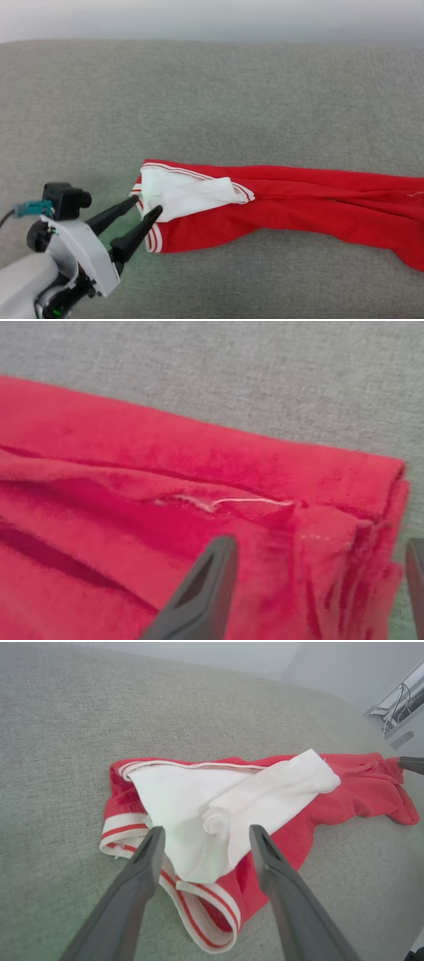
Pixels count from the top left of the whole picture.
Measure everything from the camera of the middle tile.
Is the garment @ (x=16, y=447) more than 90mm from where the picture was taken?
Yes
Let me know the depth of the point at (x=222, y=390). Measure in mm. Tell me briefly.
170mm or so.
Give me the depth of the point at (x=283, y=478). Measure in mm. Tell me briefly.
About 138mm from the camera.
Any idea how far the garment @ (x=16, y=447) is from the point at (x=296, y=578), in mm? Tell me briefly.
approx 114mm
